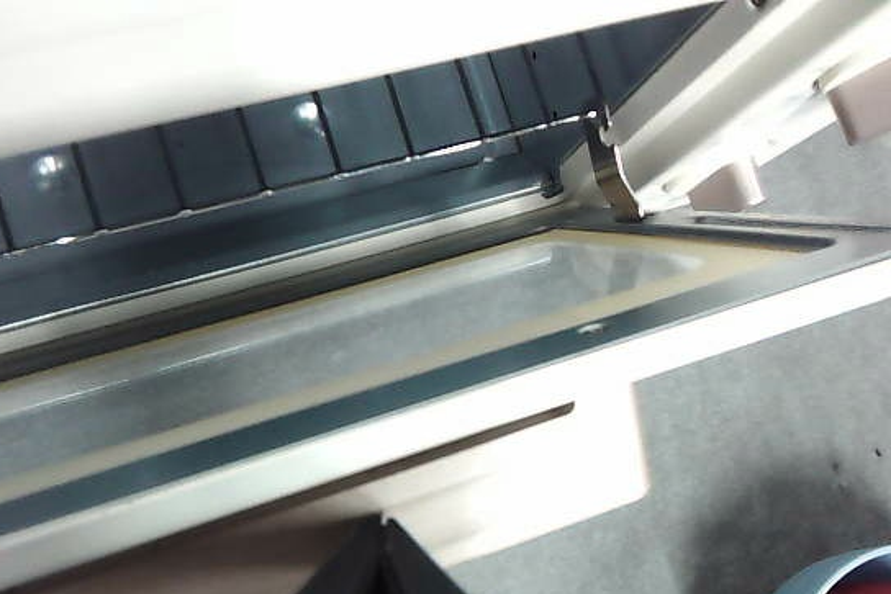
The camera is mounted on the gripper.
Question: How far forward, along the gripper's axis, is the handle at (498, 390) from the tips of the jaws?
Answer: Roughly 8 mm ahead of the tips.

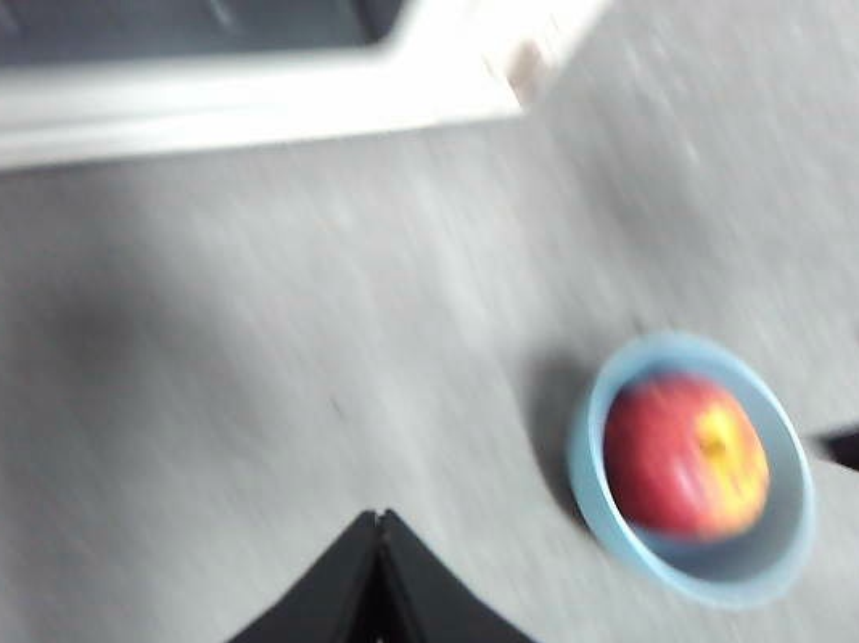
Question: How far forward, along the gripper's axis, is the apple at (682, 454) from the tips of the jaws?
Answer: Roughly 200 mm ahead of the tips.

